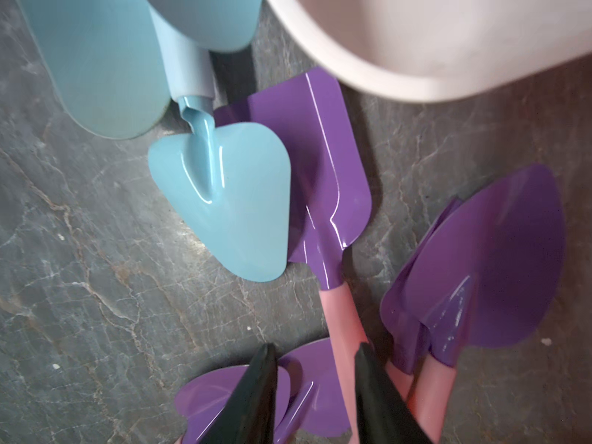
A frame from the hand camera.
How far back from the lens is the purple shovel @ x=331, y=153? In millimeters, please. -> 128 millimeters
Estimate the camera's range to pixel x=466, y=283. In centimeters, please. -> 14.1 centimeters
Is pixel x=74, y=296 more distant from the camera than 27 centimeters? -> No
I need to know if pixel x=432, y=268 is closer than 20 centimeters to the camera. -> Yes
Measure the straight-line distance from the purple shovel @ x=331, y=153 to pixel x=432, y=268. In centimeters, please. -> 8.6 centimeters
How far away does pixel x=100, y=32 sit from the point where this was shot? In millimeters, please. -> 114 millimeters
